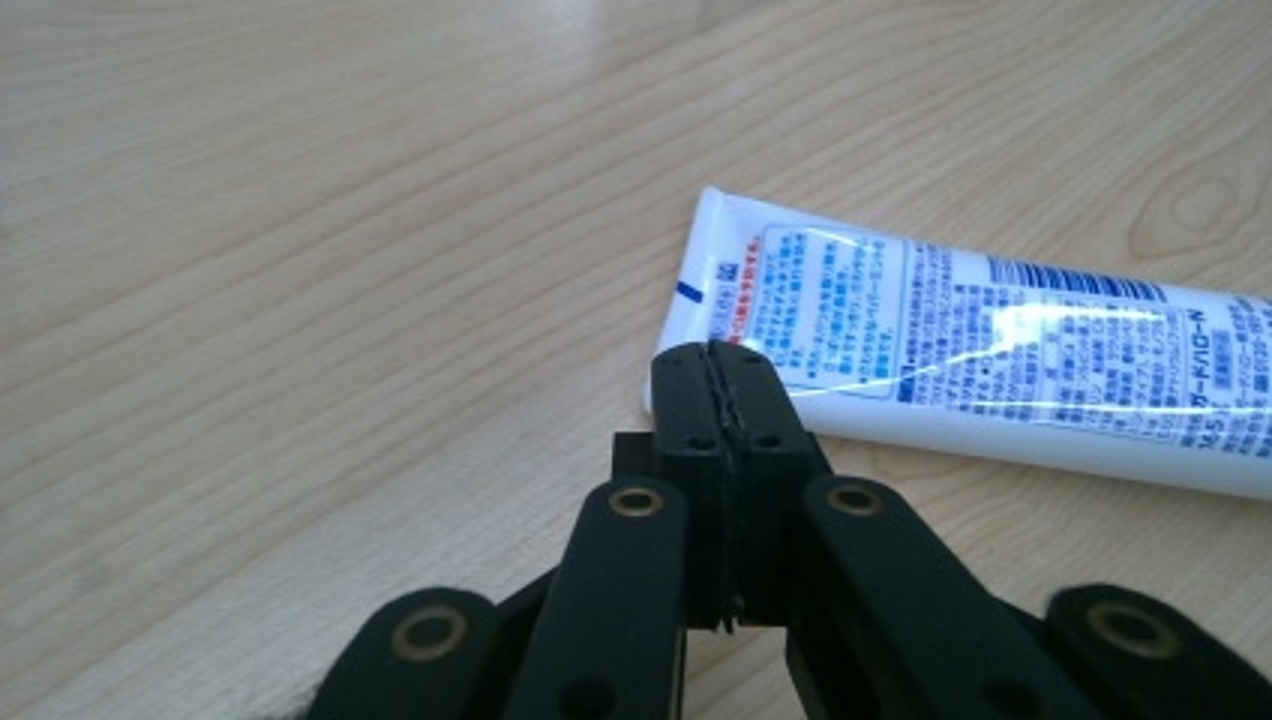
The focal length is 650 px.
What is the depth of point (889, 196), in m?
0.177
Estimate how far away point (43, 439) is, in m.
0.137
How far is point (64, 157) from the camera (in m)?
0.169
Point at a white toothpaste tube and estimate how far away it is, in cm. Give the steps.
Position in the image: (955, 352)
Endpoints: (959, 450), (997, 259)
Span in pixels = sqrt((997 - 959)^2 + (450 - 259)^2) = 195 px
Physical span ≈ 4.4 cm
Distance = focal length * physical span / span in pixels = 650 * 4.4 / 195 = 14.7 cm
